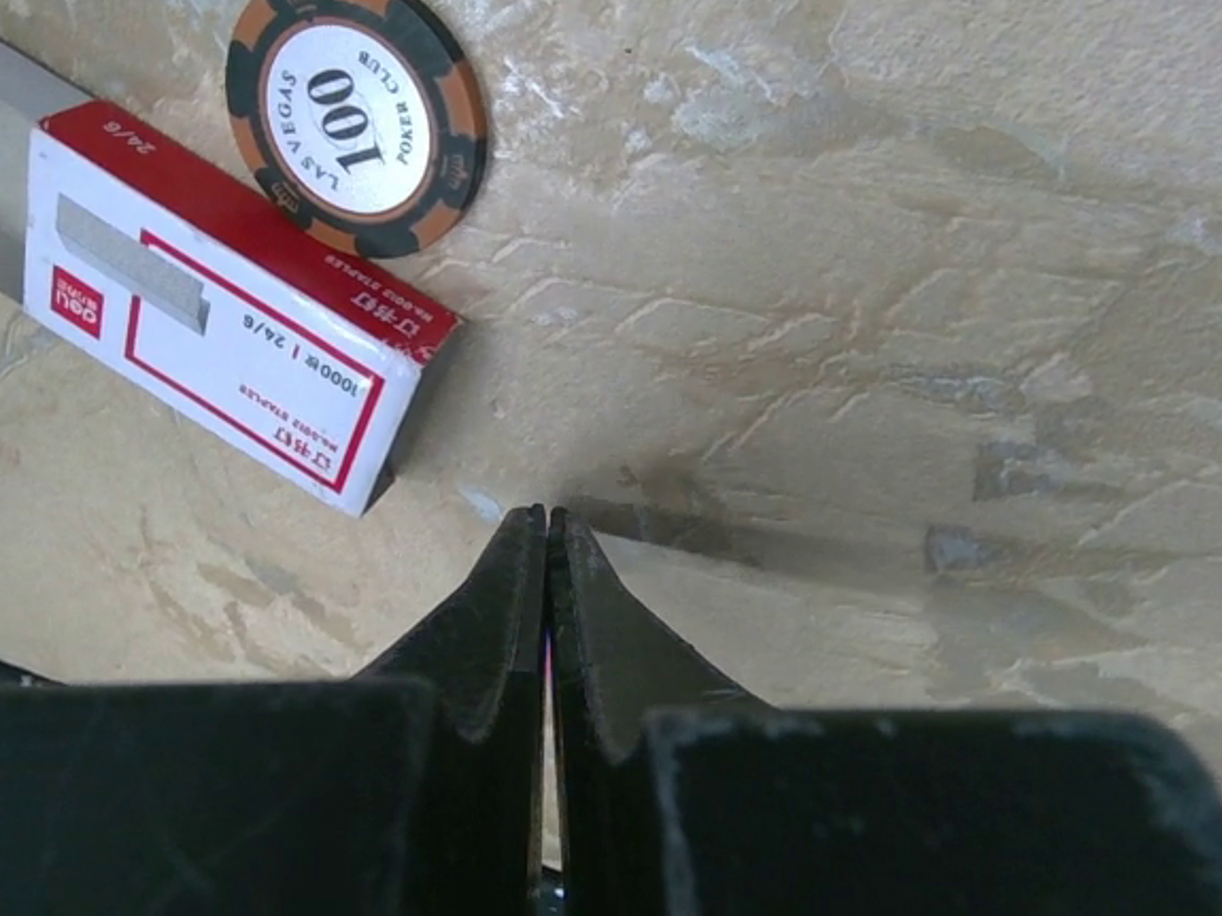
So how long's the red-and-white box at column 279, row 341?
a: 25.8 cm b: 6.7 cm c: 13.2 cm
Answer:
b
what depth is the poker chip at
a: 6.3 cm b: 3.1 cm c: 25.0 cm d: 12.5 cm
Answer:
d
